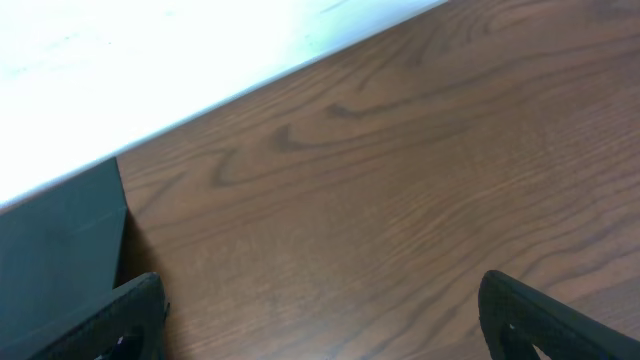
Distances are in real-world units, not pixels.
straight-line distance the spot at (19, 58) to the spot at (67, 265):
236 mm.
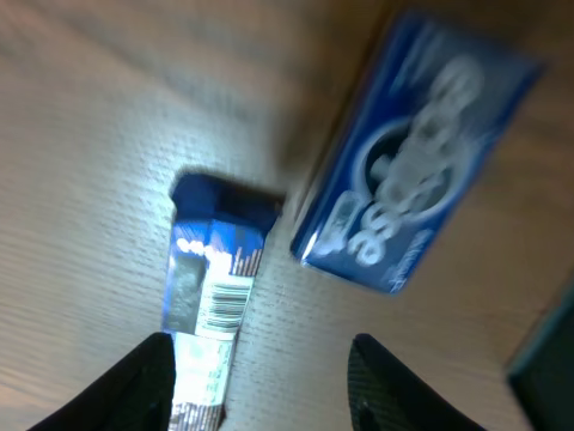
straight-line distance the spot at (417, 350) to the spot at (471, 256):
49 mm.
